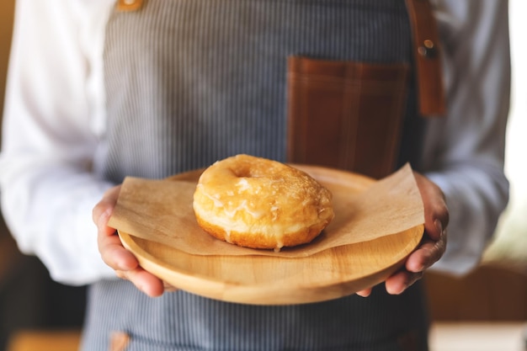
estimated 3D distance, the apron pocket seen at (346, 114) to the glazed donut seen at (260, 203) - 196 mm
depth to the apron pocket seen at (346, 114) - 815 mm
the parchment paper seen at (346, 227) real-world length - 228 mm
